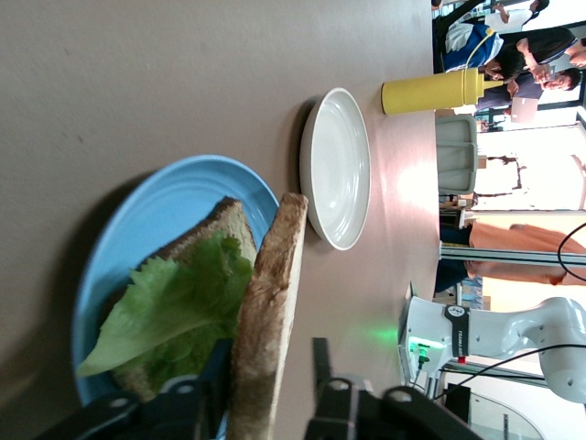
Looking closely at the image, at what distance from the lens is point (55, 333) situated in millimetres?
177

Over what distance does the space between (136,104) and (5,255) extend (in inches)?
4.30

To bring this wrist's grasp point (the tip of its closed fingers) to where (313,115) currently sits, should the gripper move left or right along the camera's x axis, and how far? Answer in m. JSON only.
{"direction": "right", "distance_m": 0.030}

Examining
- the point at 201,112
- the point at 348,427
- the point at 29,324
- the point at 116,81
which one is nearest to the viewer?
the point at 348,427

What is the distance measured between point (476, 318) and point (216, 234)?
81.1 cm

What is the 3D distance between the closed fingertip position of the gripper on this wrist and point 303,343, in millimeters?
264

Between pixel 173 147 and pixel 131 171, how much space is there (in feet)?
0.126

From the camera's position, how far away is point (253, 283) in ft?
0.475

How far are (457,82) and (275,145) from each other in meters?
0.432

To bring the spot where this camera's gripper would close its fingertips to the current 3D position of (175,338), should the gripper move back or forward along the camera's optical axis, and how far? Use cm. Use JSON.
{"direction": "forward", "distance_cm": 3.7}

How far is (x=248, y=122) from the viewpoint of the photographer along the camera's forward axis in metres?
0.314

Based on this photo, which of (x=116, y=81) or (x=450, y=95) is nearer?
(x=116, y=81)

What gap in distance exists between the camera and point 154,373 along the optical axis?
0.204m

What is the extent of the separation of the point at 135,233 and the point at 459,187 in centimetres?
206.6

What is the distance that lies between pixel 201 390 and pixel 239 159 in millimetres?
218

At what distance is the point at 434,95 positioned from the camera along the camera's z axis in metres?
0.636

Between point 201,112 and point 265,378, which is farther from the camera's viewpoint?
point 201,112

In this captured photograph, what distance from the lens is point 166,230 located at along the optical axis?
0.231 meters

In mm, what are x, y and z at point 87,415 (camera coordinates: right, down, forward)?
(-60, 55, 102)

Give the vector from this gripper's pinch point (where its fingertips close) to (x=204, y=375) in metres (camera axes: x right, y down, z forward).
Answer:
(-0.023, -0.007, -0.036)

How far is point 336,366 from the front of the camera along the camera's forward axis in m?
0.512

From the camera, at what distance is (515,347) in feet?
2.710

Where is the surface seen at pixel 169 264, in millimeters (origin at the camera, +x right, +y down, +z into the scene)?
(-74, 24, 209)

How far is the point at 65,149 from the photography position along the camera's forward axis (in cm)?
18.0

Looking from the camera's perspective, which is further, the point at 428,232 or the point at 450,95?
the point at 428,232

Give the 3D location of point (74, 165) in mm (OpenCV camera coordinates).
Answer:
(-116, -31, 184)

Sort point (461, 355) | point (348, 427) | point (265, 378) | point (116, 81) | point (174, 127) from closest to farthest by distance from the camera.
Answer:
point (348, 427) → point (265, 378) → point (116, 81) → point (174, 127) → point (461, 355)
